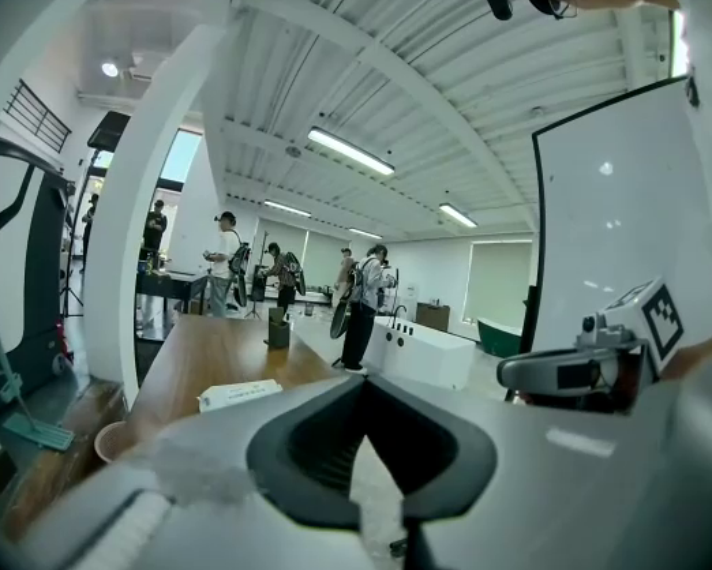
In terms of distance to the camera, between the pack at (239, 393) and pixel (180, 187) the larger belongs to pixel (180, 187).
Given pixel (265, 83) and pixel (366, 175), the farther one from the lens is pixel (366, 175).
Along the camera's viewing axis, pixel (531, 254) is three hundred forty-eight centimetres out.
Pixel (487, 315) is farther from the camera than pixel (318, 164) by one hundred forty-one centimetres.
